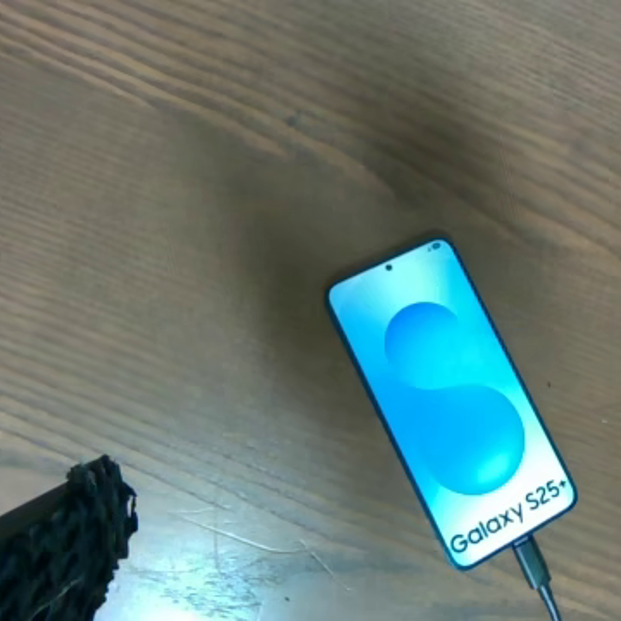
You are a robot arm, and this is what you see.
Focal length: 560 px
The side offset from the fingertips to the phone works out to 38 millimetres to the right.
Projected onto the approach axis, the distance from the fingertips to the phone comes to 157 millimetres.
